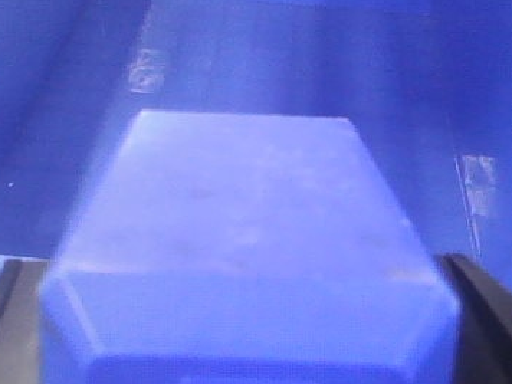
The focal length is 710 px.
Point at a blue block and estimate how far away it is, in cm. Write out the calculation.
Pixel: (252, 311)
Edges: (42, 296), (453, 296)
Apparent size = 453 - 42 = 411 px
Real size: about 4.0 cm
Distance from the camera = focal length * real size / apparent size = 710 * 4.0 / 411 = 6.9 cm
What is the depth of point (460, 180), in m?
0.475
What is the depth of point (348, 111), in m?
0.532
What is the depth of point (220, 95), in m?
0.541
